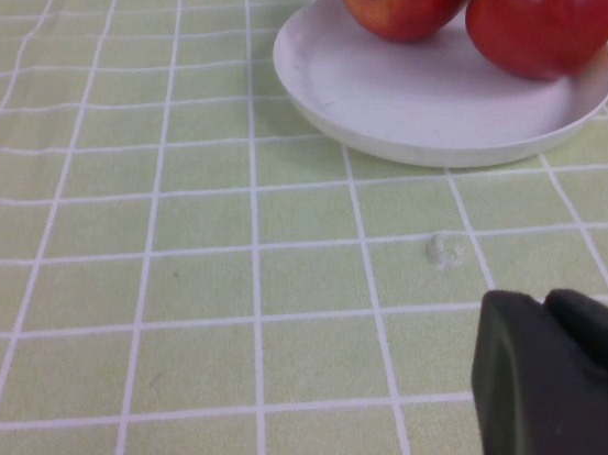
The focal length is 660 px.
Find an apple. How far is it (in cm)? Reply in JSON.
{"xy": [546, 4], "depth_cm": 32.7}
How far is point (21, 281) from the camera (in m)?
0.289
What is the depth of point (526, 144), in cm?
31.1
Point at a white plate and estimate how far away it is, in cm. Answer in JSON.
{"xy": [427, 103], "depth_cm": 36.8}
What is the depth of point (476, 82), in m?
0.379
